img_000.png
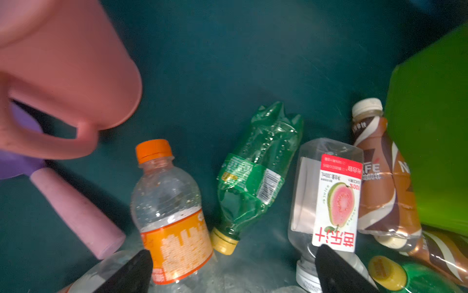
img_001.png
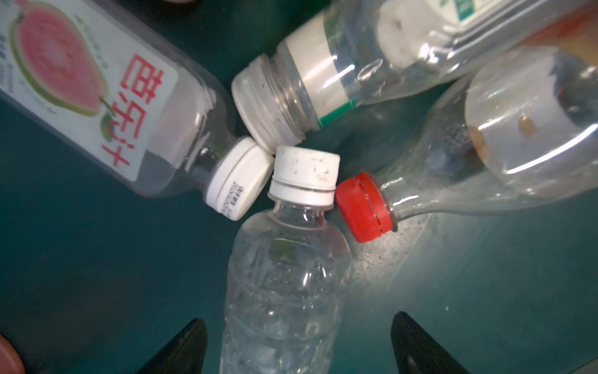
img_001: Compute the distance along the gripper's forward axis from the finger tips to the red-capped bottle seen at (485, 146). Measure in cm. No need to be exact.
approximately 2 centimeters
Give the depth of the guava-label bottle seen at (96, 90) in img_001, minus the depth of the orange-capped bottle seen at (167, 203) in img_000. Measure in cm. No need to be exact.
-5 centimeters
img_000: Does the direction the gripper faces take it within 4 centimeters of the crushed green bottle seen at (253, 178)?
yes
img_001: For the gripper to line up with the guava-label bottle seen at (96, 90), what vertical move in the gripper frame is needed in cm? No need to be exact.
up by 9 centimeters
